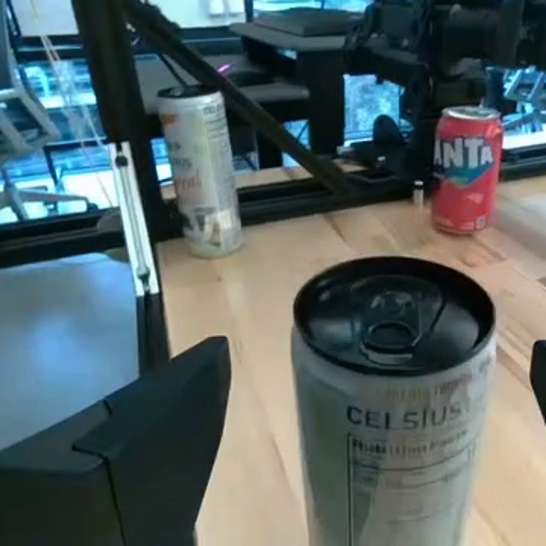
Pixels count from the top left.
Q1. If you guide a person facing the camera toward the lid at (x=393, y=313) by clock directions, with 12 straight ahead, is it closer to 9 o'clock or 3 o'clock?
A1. 9 o'clock

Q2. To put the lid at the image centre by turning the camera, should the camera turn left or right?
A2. right

